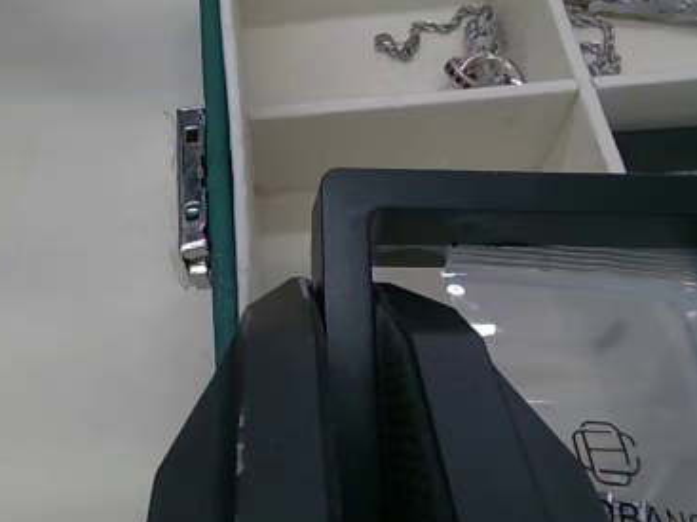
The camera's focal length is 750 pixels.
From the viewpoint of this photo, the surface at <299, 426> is 6.7 cm away.
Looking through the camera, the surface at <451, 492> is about 6.3 cm away.
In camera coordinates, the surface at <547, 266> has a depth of 11.0 cm.
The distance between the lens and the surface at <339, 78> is 21.5 cm.
